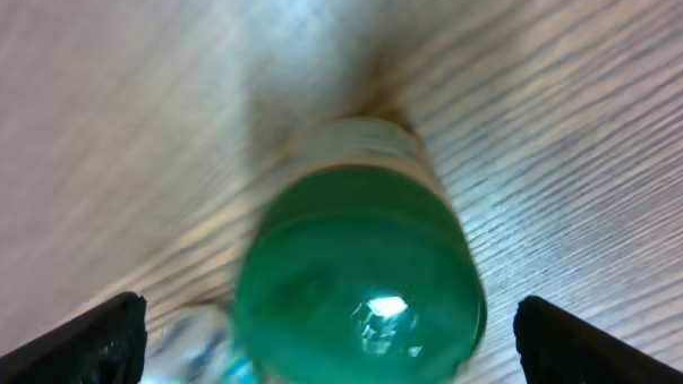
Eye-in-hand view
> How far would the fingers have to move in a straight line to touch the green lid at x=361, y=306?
Around 0.008 m, I'd say.
